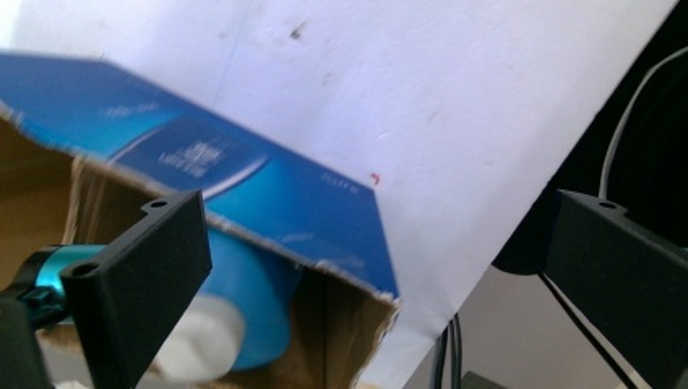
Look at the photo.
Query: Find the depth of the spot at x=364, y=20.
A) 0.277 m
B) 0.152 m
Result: A
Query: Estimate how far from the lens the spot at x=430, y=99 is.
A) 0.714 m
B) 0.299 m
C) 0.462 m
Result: B
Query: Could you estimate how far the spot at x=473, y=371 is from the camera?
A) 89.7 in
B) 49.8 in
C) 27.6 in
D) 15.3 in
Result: B
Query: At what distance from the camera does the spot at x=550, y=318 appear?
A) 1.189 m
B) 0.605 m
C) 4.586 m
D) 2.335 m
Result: A
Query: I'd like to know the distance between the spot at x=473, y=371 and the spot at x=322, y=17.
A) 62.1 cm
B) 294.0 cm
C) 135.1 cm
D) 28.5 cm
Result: C
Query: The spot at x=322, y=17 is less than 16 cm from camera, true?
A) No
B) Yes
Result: A
